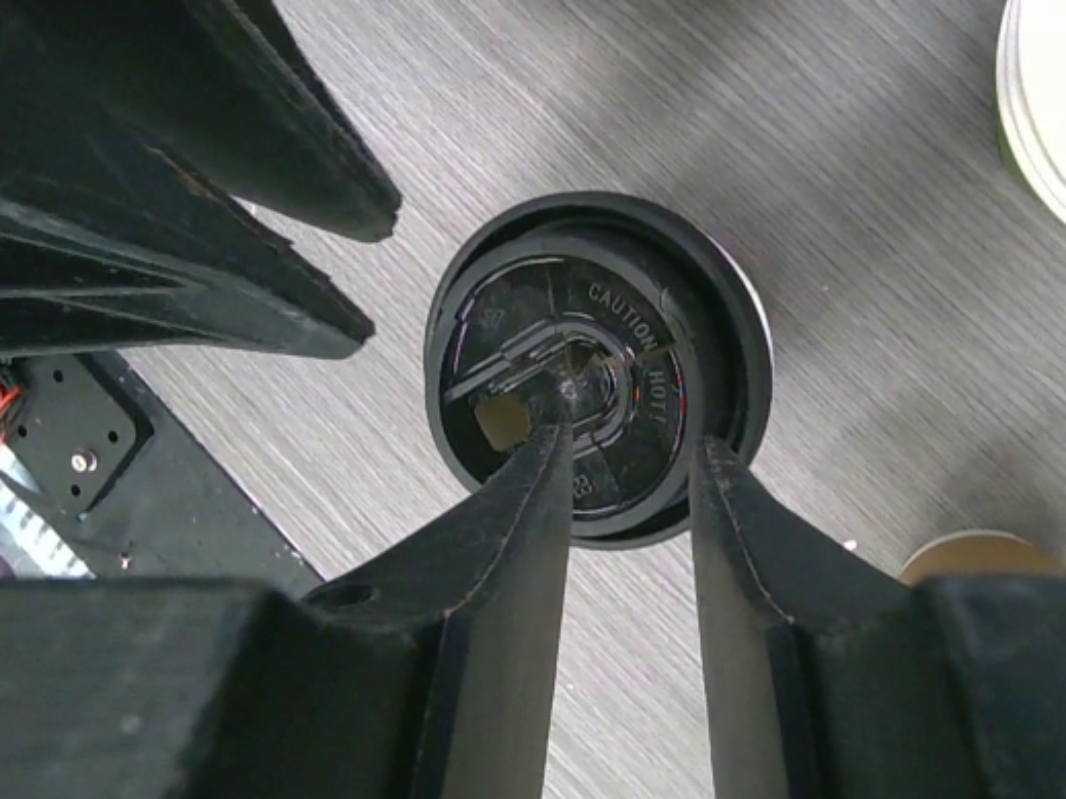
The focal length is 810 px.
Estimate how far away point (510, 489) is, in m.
0.111
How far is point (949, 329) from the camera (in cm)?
27.8
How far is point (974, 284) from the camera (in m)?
0.273
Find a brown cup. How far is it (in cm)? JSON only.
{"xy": [978, 551], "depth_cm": 26.0}
